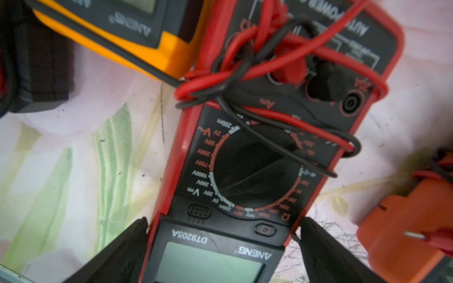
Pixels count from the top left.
Question: How far past the fingertips, in the pointing direction, is the yellow multimeter at [137, 36] in mm?
Answer: 12

Question: What's the distance to the red multimeter at [255, 168] from the camera position in mm?
Answer: 76

Question: Lateral offset direction of the red multimeter at [255, 168] relative to the TCP: left or right?
Answer: right

Question: State whether the orange multimeter at [404, 233] appears left or right of the gripper.
Answer: right

Question: Where does the yellow multimeter at [137, 36] sit laterally compared with the fingertips in mm? Use signs: + is right.
Answer: -35

